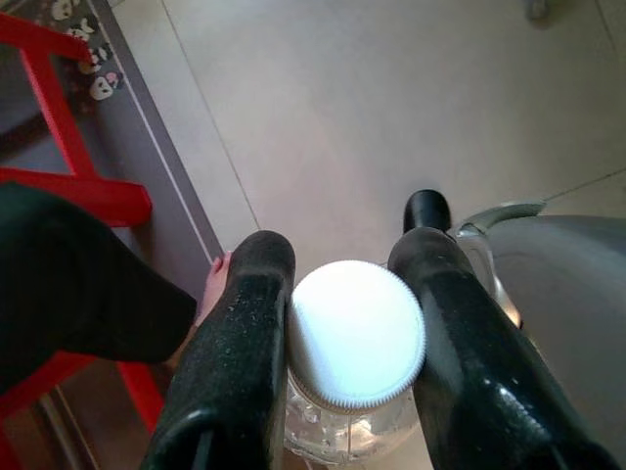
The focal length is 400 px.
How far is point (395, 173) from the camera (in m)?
0.62
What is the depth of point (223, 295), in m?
0.07
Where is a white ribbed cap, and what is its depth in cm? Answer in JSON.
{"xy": [355, 322], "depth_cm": 7.5}
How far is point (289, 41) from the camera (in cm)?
63.2
